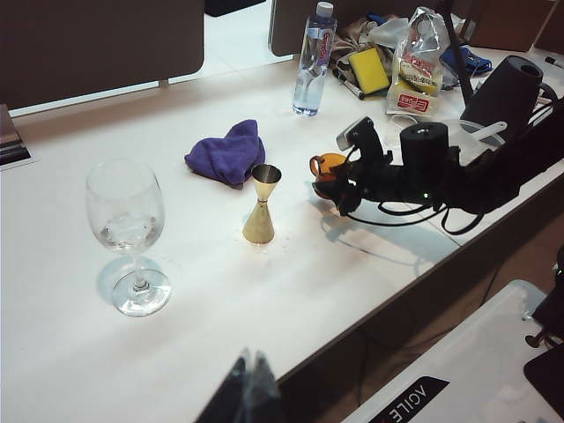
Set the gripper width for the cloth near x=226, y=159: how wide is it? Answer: Roughly 5.4 in
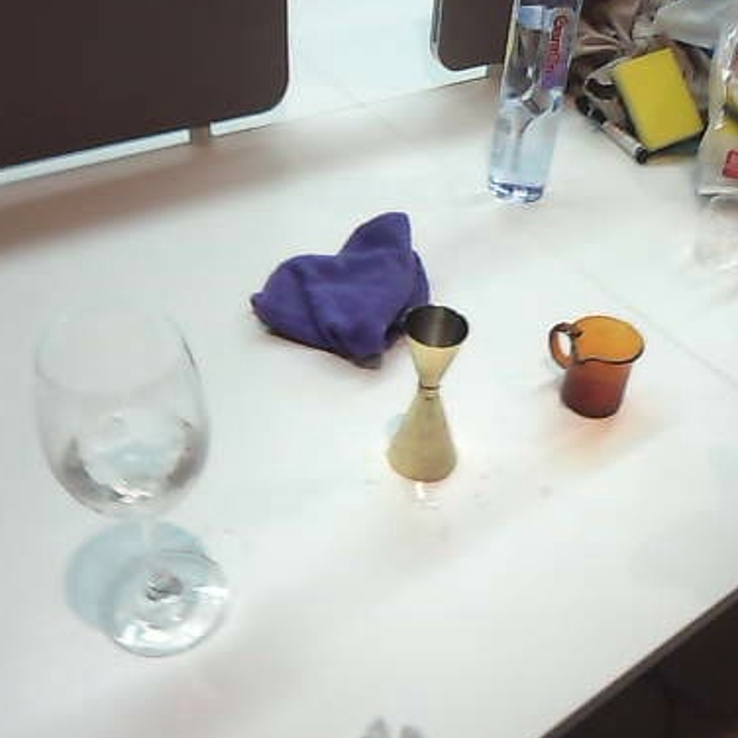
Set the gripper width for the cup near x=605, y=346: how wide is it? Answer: Roughly 2.2 in
